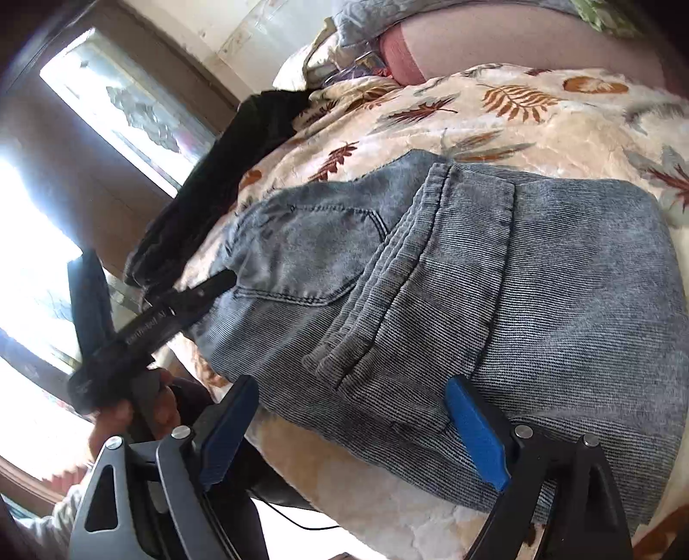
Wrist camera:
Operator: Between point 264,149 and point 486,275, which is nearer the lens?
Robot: point 486,275
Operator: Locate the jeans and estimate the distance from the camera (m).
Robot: 560,280, 0.106 m
